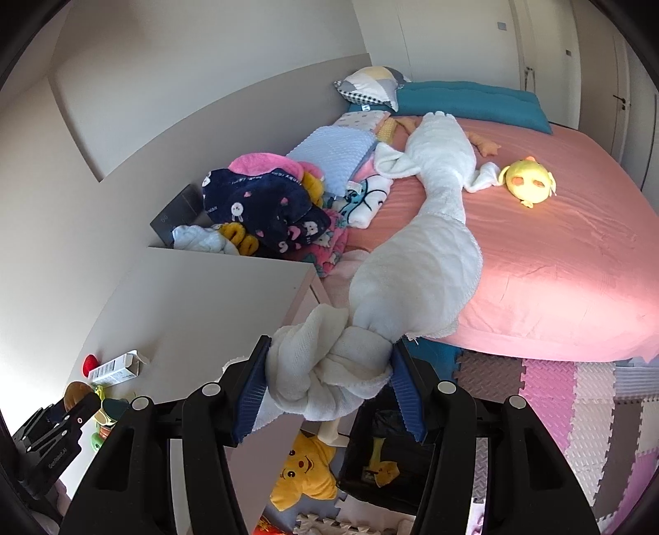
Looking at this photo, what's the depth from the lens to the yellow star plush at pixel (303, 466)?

67.5 cm

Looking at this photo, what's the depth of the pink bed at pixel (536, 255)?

53.6 cm

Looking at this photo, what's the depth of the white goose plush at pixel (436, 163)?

70.6 cm

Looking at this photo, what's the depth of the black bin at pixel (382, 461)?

66.6 cm

